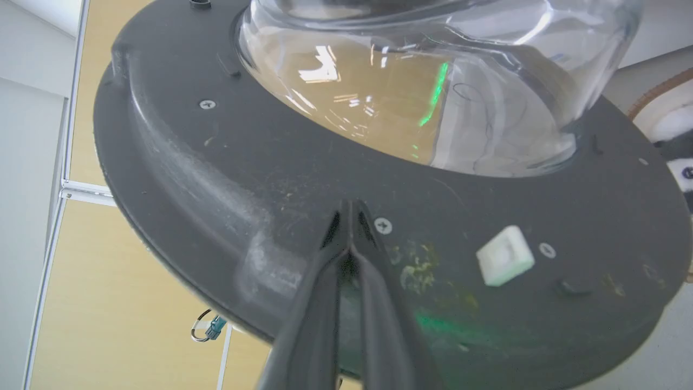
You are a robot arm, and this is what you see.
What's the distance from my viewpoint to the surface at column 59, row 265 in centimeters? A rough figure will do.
It's 73 cm away.
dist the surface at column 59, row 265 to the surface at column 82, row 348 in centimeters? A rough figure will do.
~24 cm
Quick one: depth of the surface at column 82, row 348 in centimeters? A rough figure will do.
The camera is 71 cm from the surface at column 82, row 348.
